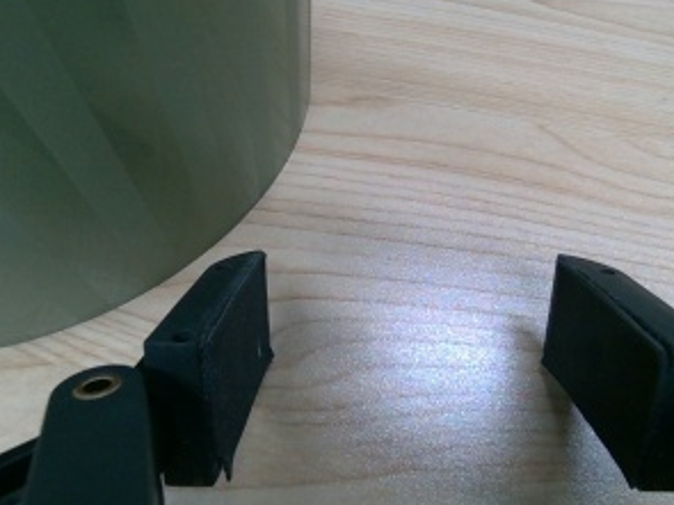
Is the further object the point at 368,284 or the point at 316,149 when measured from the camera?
the point at 316,149

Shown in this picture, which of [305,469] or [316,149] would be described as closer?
[305,469]

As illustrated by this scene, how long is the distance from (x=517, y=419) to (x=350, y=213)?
0.06 m

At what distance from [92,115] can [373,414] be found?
7.4 cm

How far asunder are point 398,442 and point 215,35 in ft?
0.27

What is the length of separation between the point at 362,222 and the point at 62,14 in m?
0.08

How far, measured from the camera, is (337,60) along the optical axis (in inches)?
6.16

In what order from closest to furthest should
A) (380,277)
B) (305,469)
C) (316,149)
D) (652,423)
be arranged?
1. (652,423)
2. (305,469)
3. (380,277)
4. (316,149)

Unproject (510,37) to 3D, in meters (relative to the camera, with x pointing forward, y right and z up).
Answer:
(0.159, 0.057, 0.070)

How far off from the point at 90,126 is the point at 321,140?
0.234 ft

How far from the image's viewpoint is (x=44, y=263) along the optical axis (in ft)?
0.31

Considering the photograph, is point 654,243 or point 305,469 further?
point 654,243

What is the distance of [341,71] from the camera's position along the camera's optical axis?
15.4 cm

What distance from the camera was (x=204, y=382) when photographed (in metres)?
0.07

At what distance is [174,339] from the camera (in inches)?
2.56

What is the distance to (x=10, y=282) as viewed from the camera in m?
0.09

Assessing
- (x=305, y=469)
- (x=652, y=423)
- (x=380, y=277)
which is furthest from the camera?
(x=380, y=277)

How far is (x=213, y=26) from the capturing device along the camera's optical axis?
0.08 meters

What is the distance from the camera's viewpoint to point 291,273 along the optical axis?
119 millimetres

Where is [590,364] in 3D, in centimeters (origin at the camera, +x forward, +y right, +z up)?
(7.7, 4.1, -1.8)

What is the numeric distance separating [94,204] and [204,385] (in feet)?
0.14

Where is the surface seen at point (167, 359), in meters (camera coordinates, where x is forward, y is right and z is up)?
(0.064, -0.021, -0.014)

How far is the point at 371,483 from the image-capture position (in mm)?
95
